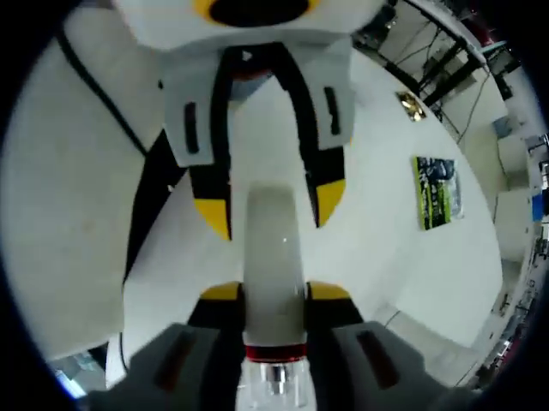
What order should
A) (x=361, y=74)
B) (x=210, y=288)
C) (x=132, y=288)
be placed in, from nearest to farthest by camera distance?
1. (x=210, y=288)
2. (x=132, y=288)
3. (x=361, y=74)

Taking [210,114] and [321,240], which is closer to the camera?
[210,114]

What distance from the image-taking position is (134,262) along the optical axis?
208 millimetres

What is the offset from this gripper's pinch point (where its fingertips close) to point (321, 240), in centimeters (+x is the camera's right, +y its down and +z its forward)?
(4.4, -1.1, 8.4)

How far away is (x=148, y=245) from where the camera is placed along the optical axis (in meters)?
0.21

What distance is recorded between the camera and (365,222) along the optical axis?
21.3 centimetres

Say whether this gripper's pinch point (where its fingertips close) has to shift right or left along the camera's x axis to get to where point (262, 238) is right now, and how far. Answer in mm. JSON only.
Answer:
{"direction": "left", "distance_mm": 20}

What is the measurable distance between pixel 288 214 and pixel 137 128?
29.3 centimetres

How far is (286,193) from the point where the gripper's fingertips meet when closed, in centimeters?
6.4

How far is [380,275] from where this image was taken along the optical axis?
209 mm

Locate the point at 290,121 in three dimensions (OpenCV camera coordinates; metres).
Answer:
(0.019, -0.109, 0.220)

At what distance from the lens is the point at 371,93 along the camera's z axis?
0.23 meters

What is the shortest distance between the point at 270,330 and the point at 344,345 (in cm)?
5.0

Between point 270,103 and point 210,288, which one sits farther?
point 270,103

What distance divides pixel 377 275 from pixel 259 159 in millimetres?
224

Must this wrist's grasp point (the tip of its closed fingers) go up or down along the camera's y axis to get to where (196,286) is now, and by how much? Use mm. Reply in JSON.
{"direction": "down", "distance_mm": 57}

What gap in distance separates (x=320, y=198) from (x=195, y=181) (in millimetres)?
75

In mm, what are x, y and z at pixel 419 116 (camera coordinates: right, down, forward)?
(265, -162, 223)

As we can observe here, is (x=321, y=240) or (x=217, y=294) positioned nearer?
(x=217, y=294)

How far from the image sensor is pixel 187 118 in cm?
7.0

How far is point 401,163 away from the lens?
0.22 meters

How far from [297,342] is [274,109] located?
0.25 metres

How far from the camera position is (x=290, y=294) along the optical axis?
93 millimetres

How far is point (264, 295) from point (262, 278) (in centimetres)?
1.1

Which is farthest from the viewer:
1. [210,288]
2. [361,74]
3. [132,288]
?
[361,74]

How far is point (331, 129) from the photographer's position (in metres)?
0.08

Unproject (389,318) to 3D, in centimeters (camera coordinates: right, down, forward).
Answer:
(16.0, 16.3, 17.5)
